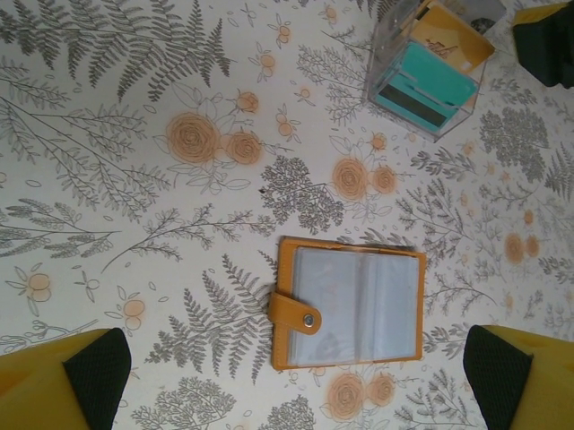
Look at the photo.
Work out how much the end effector should move sideways and vertically to point at the credit cards at (434, 72).
Answer: To face the credit cards at (434, 72) head-on, the hand should translate 133 millimeters right and 51 millimeters up.
how should u move the fingers to reach the orange card at (454, 41) (side, height, depth)
Answer: To land the fingertips on the orange card at (454, 41), translate the gripper 156 millimeters right, 77 millimeters up and 305 millimeters forward.
What's the approach distance from the fingertips to the card holder at (353, 302)?
Answer: The along-axis distance from the fingertips to the card holder at (353, 302) works out to 172 millimeters.
Straight-line distance, gripper fingertips to the teal card at (421, 89)?
Answer: Right now, the teal card at (421, 89) is 312 millimeters from the gripper tips.
Approach-axis distance from fingertips to the credit cards at (434, 72), please.
Answer: In the pointing direction, the distance still to close between the jaws and the credit cards at (434, 72) is 284 millimeters.
